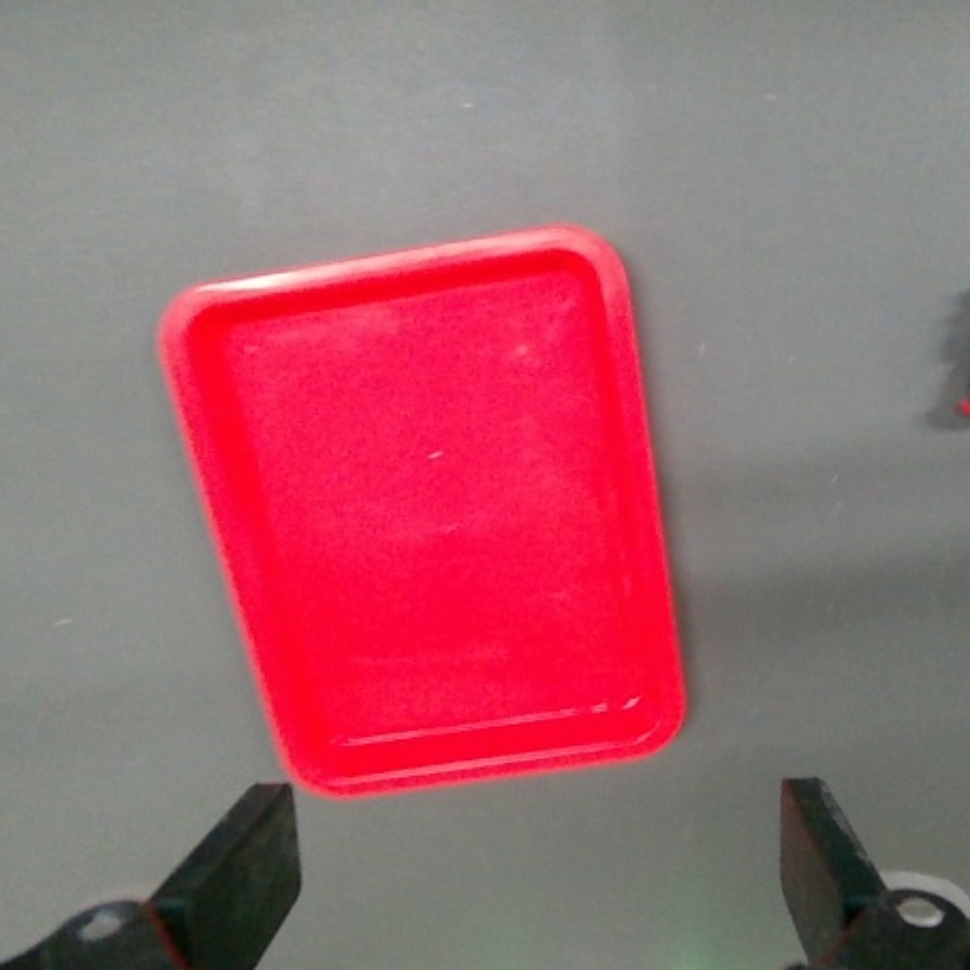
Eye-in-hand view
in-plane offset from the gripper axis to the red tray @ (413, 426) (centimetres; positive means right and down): (-10.1, -9.0)
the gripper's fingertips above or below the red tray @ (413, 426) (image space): below
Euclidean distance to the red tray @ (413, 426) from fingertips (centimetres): 37.7
